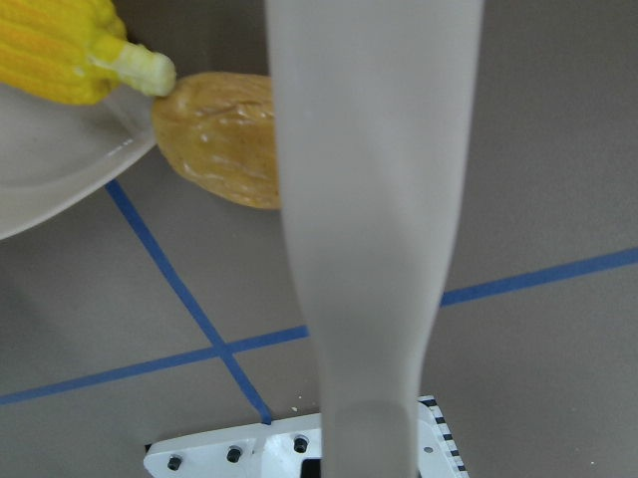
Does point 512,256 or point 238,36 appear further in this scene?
point 512,256

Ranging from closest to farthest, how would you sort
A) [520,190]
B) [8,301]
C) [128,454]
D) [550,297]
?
[520,190] < [550,297] < [8,301] < [128,454]

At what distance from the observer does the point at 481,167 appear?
23.6 centimetres

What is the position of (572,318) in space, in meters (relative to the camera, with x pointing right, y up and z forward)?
(0.150, -0.048, 0.274)

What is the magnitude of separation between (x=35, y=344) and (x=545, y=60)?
399 millimetres

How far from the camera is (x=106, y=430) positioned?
0.412 meters

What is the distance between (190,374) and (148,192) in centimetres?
15.4

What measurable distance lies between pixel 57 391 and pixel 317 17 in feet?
1.292

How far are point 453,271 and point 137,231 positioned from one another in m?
0.196

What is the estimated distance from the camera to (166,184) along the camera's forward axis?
0.887ft

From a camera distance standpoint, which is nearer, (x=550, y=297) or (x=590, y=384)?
(x=550, y=297)

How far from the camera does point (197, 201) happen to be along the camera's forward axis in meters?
0.273

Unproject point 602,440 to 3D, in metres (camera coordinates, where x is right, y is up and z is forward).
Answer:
(0.198, -0.143, 0.322)

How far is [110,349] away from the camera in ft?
1.160

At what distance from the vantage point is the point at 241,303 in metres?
0.309

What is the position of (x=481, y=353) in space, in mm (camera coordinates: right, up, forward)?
(104, -75, 298)

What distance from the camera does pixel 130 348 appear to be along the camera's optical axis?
1.145ft

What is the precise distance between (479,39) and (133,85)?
0.155 m

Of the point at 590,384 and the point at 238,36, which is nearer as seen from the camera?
the point at 238,36

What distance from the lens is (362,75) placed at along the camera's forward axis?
141mm

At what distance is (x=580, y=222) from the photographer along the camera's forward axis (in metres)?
0.242

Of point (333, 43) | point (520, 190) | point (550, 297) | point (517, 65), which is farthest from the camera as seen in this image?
point (550, 297)

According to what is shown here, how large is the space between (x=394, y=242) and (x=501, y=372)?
19.6 cm
